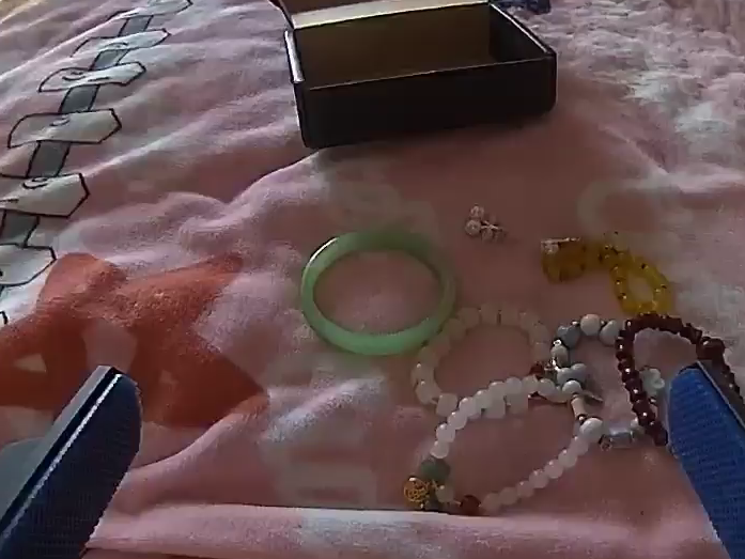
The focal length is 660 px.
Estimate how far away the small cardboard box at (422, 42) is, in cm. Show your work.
Actual size: about 15.8 cm
Edge pixels: (289, 61), (524, 28)
Size in pixels = sqrt((524 - 289)^2 + (61 - 28)^2) = 237 px
Distance = focal length * actual size / size in pixels = 660 * 15.8 / 237 = 44.0 cm
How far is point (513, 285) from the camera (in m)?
0.315
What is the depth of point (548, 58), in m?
0.369
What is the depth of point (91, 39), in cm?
51.2
